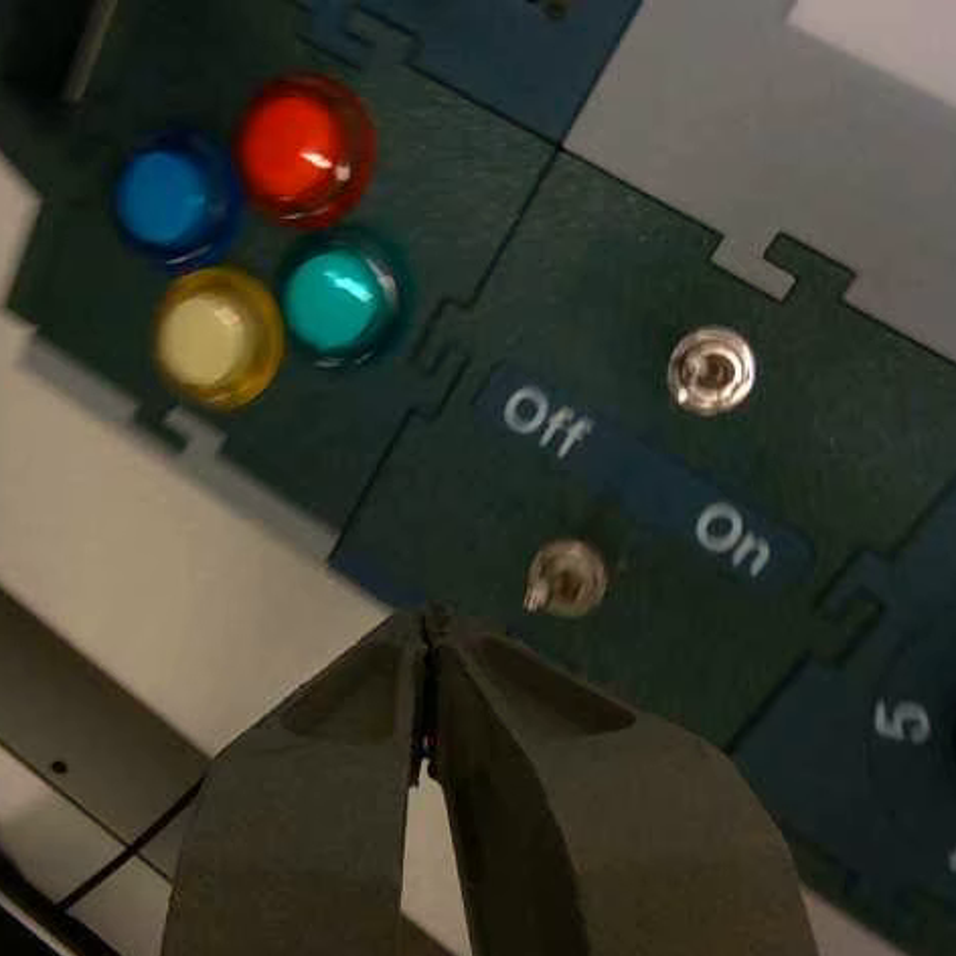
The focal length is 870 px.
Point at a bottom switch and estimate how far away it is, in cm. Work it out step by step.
Location: (564, 582)
Edge pixels: (527, 578), (608, 578)
Apparent span = 608 - 527 = 81 px
Actual span ≈ 1.7 cm
Distance = focal length · actual span / apparent span = 870 · 1.7 / 81 = 18.3 cm
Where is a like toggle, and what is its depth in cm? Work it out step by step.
Location: (711, 371)
Edge pixels: (667, 371), (756, 371)
Apparent span = 756 - 667 = 89 px
Actual span ≈ 1.7 cm
Distance = focal length · actual span / apparent span = 870 · 1.7 / 89 = 16.6 cm
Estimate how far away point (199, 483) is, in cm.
21.2
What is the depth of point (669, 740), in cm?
8.6
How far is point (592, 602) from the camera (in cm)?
18.9
